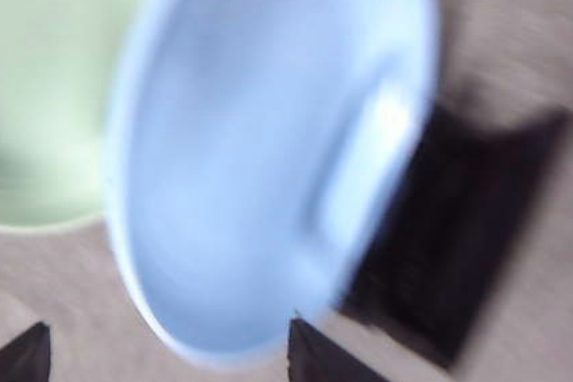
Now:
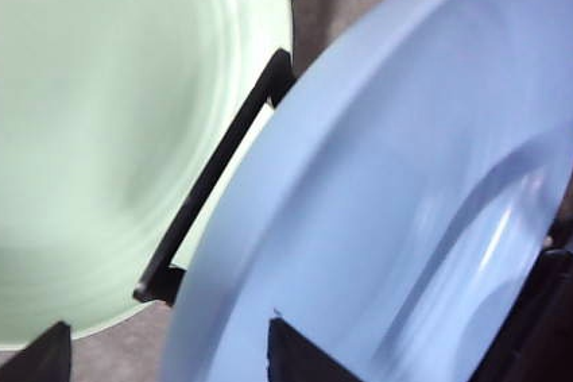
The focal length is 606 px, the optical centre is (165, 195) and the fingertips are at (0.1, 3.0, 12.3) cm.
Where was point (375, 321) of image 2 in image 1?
[293, 200]
